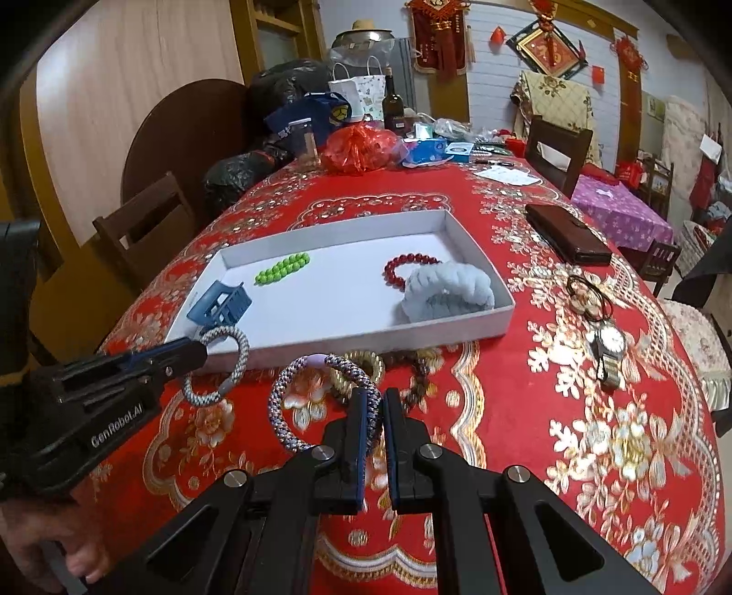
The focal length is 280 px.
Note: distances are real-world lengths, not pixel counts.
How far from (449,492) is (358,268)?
0.958 ft

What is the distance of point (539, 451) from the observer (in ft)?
0.51

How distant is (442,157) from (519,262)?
515mm

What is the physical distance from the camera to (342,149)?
0.66 metres

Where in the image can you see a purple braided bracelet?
(293,389)

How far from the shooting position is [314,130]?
0.74 metres

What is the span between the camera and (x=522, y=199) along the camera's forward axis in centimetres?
45.6

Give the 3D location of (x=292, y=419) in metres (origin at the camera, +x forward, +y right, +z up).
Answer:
(0.203, -0.058, -0.072)

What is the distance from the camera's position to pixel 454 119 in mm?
2041

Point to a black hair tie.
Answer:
[587, 293]

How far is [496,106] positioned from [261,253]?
9.221ft

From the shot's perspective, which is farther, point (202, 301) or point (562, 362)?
point (202, 301)

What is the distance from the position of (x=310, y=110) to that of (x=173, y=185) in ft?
1.83

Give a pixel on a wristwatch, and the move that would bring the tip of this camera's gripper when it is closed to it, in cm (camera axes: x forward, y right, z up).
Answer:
(610, 343), offset (5.9, 22.1, 1.9)

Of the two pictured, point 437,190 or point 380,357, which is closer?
point 380,357

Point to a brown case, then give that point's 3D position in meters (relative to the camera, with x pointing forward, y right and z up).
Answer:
(567,234), at (0.315, 0.283, 0.130)

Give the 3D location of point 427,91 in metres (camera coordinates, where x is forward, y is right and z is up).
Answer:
(1.886, 0.542, 2.145)

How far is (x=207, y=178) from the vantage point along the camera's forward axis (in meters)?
0.77

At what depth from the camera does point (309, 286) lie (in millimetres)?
318

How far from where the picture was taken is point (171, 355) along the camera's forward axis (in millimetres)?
141

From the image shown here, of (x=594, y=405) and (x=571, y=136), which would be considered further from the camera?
(x=571, y=136)
